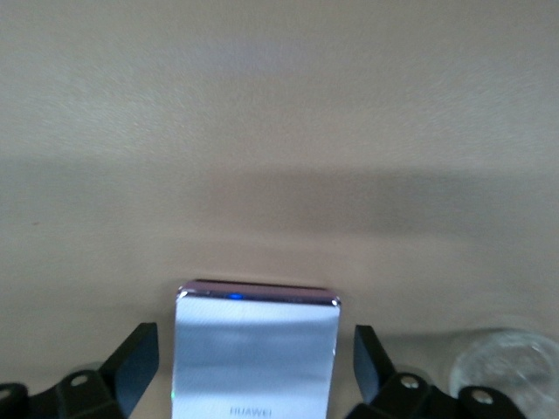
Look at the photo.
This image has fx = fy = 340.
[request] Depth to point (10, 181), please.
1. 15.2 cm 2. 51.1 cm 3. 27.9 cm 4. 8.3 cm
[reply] 1
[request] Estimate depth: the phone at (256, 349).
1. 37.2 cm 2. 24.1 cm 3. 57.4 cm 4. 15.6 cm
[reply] 4
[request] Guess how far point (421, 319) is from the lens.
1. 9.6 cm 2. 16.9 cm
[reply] 2
